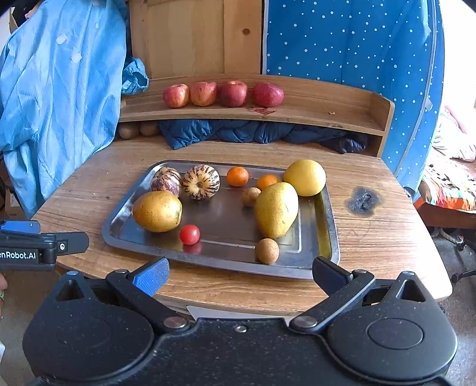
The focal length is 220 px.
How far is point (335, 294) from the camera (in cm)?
7.0
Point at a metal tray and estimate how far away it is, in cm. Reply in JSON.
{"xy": [230, 235], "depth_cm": 27.3}
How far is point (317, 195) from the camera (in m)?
0.323
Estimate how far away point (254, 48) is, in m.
0.427
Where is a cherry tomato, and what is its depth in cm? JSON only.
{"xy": [189, 235], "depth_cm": 25.3}
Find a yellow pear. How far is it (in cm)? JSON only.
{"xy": [276, 205], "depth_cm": 24.8}
